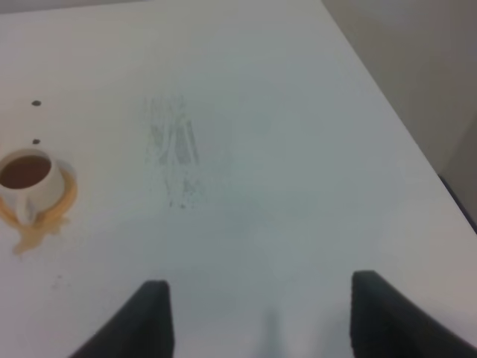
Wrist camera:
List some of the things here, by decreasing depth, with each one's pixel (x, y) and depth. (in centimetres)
- tan coaster: [50, 221]; 40.4 cm
- white coffee cup: [27, 203]; 37.8 cm

